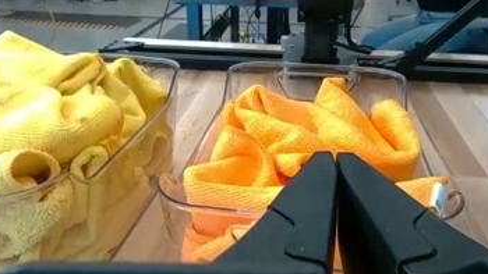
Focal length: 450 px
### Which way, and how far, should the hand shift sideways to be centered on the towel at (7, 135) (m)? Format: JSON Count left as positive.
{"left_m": 0.181}

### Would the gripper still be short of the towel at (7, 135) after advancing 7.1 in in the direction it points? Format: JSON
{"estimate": false}

